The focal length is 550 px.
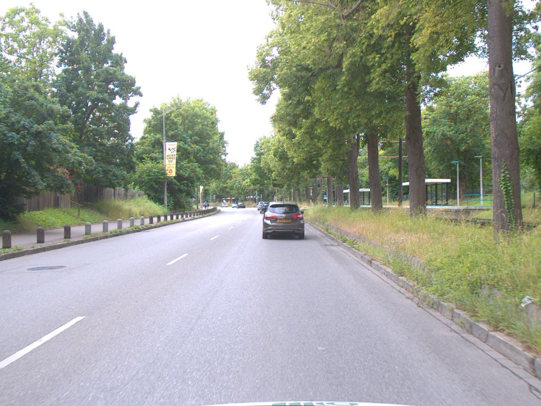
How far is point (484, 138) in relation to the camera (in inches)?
2304

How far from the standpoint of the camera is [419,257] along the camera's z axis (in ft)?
36.0

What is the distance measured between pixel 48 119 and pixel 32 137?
1238 mm

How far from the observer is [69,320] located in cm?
714

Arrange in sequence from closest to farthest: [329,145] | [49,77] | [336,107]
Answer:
[336,107] → [329,145] → [49,77]

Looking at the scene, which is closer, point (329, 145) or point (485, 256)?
point (485, 256)

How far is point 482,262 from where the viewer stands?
8.15 metres

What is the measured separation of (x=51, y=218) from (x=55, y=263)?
17775mm

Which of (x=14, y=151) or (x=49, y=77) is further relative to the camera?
(x=49, y=77)

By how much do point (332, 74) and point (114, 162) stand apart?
27.1 meters

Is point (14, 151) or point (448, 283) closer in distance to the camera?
point (448, 283)

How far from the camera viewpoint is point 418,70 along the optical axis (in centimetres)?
1480

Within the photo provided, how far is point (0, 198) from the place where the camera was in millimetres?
25116

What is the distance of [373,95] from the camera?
21.1 m

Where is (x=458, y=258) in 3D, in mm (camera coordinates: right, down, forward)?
(3264, 912, 9396)

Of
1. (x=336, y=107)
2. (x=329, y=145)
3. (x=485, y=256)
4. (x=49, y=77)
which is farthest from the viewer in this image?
(x=49, y=77)

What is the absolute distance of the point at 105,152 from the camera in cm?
3954

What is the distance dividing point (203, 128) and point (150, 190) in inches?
858

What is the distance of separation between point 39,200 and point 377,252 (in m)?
24.4

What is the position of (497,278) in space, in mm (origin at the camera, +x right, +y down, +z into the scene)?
(2994, 946, 7114)

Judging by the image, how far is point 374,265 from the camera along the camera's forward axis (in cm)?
1327

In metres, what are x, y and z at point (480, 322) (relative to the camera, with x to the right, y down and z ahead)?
(2.47, 1.33, 6.34)

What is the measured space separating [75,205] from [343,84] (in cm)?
2615
